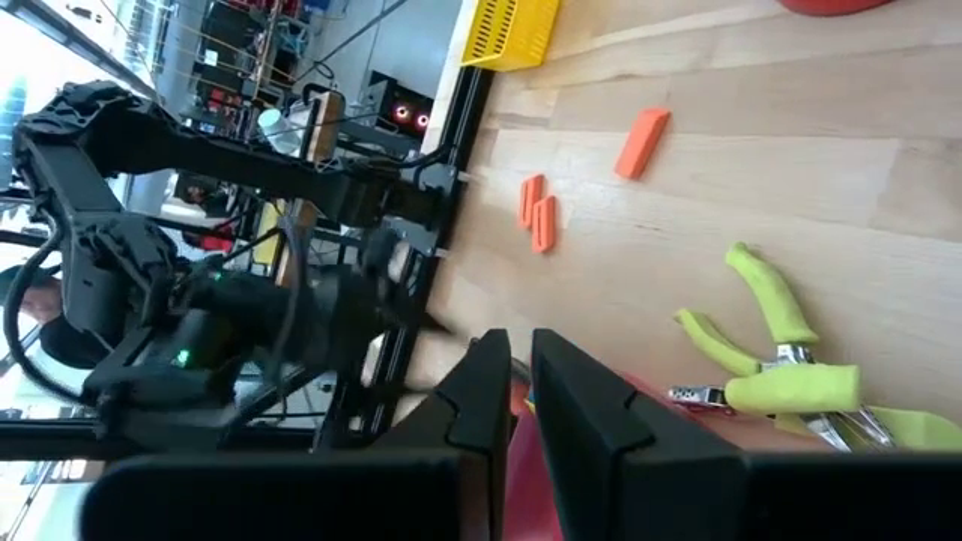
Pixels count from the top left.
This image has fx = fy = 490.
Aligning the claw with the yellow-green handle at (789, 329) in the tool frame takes 15.2 centimeters right and 6.4 centimeters down.
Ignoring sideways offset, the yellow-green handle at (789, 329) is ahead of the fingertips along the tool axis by 13.1 centimeters.
